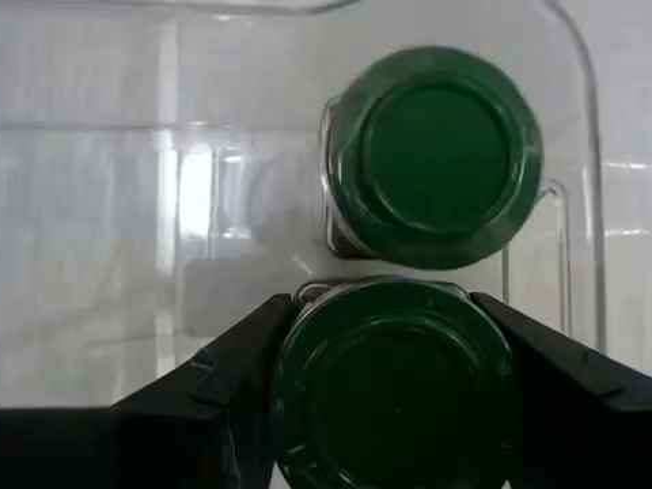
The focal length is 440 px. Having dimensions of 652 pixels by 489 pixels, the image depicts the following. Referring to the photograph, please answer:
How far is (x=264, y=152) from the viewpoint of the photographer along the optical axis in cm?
19.6

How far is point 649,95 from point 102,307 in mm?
278

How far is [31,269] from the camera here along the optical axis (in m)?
0.190

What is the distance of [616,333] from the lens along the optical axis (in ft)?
0.702

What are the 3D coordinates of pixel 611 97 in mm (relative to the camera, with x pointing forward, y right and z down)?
(210, 142, -73)

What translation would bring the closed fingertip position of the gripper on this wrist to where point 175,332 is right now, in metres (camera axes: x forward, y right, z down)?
(0.086, -0.081, 0.020)

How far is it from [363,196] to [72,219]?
0.157 meters

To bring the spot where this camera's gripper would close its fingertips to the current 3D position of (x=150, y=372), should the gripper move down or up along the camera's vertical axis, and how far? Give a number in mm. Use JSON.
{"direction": "down", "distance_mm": 38}

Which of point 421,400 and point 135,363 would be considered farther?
point 135,363

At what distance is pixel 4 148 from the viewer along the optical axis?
0.615 ft

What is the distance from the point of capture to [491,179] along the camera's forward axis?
8.2 centimetres

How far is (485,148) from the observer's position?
82 mm

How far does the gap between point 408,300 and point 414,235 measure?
0.014 m

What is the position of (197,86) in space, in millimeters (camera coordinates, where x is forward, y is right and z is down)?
(193, -55, -69)

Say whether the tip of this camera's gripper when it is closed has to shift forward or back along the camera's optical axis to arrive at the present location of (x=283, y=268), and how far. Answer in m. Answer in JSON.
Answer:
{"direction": "forward", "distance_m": 0.088}

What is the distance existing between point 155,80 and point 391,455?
18.0 centimetres

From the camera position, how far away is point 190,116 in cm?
19.3

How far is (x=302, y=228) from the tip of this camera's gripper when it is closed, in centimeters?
9.6

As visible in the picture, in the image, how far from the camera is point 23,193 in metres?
0.189

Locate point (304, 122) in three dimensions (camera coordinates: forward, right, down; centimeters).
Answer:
(19.8, -0.9, -5.4)

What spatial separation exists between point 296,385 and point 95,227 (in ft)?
0.501

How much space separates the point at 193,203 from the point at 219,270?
31 millimetres

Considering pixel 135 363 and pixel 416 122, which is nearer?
pixel 416 122

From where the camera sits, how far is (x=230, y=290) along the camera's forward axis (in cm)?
19.6

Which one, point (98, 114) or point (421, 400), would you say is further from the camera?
point (98, 114)
